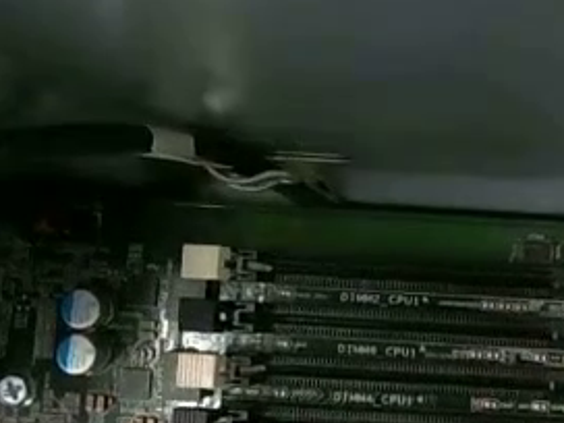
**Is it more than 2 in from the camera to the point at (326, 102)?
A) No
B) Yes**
B

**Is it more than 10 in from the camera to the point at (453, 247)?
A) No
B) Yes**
A

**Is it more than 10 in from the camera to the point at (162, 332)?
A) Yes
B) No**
B

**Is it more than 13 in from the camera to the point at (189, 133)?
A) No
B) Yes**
A

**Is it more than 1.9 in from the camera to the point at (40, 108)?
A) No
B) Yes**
B

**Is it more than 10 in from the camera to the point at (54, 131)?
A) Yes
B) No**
B

